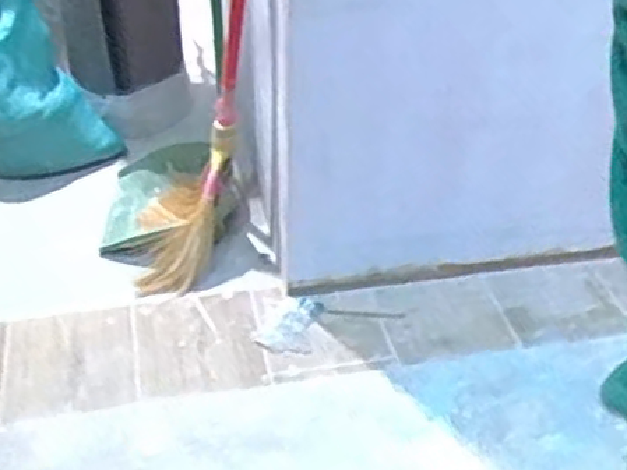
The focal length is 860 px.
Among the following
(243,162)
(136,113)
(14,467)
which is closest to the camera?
(14,467)

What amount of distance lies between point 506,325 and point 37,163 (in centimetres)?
92.3

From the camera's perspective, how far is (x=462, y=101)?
1.335 meters

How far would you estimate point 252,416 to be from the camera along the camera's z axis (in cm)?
124.5

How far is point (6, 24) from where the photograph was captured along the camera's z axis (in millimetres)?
1526

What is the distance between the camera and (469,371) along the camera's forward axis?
1.316 meters

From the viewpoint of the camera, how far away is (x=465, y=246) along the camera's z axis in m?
1.457

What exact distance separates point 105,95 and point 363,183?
0.656 metres

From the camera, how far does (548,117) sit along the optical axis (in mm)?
1396

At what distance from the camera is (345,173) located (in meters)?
1.326

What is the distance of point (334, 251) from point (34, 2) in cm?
69.9

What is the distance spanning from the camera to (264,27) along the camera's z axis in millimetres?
1311

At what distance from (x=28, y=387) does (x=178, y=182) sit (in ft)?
1.747

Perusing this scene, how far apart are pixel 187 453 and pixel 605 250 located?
0.783m

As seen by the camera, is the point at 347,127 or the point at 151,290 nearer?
the point at 347,127

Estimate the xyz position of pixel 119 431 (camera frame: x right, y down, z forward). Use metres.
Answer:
(-0.275, 0.279, 1.215)

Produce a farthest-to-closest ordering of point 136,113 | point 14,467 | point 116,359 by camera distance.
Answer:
point 136,113 → point 116,359 → point 14,467

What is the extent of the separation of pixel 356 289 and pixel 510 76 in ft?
1.369

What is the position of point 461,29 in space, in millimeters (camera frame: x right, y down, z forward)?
(216, -300, 1266)

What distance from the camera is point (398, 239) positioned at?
142.3cm

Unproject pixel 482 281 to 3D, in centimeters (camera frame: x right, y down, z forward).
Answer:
(28.4, 7.7, 146.3)

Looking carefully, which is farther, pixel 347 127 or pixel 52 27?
pixel 52 27
